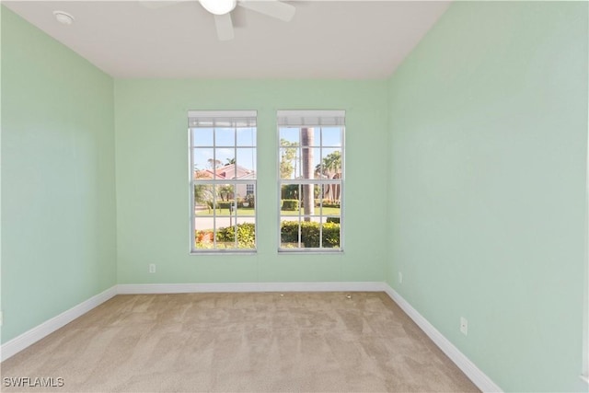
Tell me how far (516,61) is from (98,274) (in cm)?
426

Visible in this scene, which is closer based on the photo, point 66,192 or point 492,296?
point 492,296

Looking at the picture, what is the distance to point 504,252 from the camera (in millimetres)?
1688

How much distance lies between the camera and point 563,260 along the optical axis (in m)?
1.32

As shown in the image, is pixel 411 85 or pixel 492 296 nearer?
pixel 492 296

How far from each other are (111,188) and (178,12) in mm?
2296

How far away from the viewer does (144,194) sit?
11.9 feet

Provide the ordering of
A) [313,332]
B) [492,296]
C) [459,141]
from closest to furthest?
[492,296] → [459,141] → [313,332]

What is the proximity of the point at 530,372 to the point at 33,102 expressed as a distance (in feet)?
13.2

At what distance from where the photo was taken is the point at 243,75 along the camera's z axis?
351cm

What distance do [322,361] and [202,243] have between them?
7.38ft

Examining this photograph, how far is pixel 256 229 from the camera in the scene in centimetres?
371

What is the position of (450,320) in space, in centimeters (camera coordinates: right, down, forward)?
(123, 98, 225)

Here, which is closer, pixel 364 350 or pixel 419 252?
pixel 364 350

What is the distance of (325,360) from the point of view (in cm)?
219

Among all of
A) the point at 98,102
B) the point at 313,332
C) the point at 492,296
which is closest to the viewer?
the point at 492,296

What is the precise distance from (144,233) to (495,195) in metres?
3.73

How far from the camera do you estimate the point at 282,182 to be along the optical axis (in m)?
3.75

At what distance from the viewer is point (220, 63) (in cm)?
318

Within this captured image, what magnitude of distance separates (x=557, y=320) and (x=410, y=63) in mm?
2533

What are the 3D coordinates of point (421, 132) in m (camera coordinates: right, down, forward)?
(1.23, -0.61, 2.74)

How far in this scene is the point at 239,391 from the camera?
1870mm

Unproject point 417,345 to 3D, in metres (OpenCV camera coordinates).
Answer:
(1.04, 1.26, 2.40)
